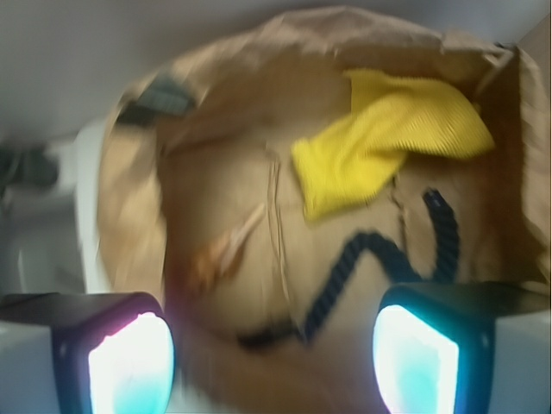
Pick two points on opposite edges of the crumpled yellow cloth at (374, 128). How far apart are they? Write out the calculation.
True size ≈ 10.5 cm
Endpoints: (293, 162), (461, 92)
Size in the image = √((461 − 293)² + (162 − 92)²) = 182 px
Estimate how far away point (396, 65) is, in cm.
16.0
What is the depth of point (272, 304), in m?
0.21
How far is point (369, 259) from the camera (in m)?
0.21
